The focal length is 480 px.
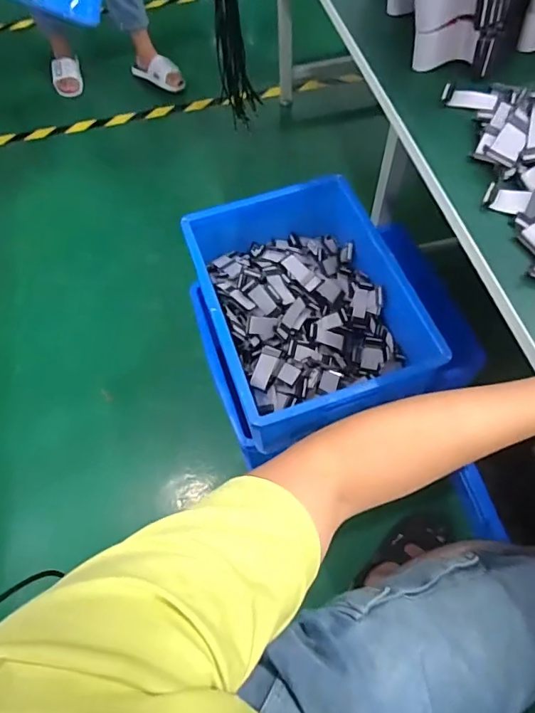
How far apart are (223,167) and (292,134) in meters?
0.46

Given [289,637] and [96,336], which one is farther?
[96,336]

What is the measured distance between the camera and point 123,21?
5.756ft

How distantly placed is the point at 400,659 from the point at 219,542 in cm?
29.3

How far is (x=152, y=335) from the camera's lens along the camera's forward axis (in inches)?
58.63

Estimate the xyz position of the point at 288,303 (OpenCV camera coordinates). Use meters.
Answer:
(0.041, -0.103, 0.925)

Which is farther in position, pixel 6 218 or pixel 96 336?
pixel 6 218

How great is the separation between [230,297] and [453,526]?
69.7 cm

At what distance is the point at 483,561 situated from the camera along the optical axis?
23.37 inches

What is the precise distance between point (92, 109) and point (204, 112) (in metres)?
0.48

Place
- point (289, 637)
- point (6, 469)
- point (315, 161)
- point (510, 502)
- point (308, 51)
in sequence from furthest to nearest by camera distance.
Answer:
1. point (315, 161)
2. point (308, 51)
3. point (6, 469)
4. point (510, 502)
5. point (289, 637)

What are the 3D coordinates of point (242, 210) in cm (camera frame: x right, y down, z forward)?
(-5.1, -30.7, 100.3)

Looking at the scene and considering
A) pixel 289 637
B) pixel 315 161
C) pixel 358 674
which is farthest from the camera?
pixel 315 161

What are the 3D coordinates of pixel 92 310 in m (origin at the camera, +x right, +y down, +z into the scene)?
(-0.551, -0.144, 1.501)

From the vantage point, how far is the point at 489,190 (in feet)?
1.82

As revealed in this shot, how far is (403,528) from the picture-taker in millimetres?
1055

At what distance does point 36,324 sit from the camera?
147.9cm

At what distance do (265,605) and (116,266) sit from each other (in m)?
1.39

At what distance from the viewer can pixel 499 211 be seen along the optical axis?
21.73 inches

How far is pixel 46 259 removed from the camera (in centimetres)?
157.5

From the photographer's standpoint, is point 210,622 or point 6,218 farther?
point 6,218

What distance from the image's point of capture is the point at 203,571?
248mm

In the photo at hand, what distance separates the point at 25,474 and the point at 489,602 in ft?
4.29
